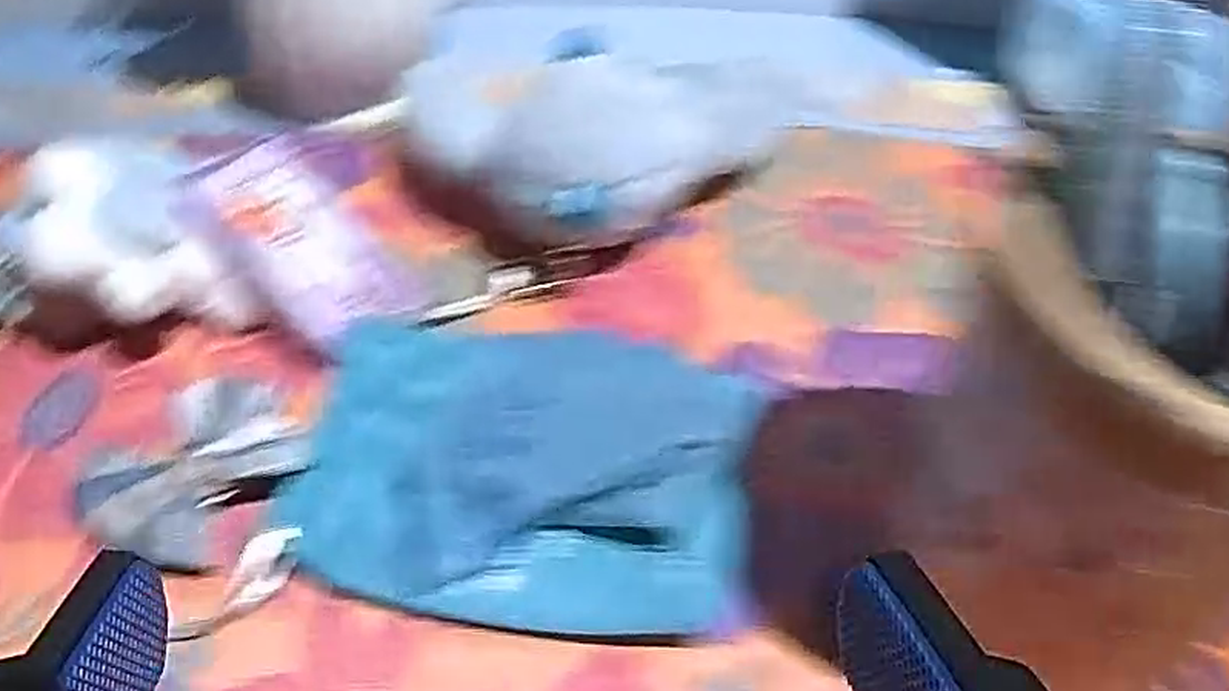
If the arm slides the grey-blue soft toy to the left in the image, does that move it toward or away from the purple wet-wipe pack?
toward
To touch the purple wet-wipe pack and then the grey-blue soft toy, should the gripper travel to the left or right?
right
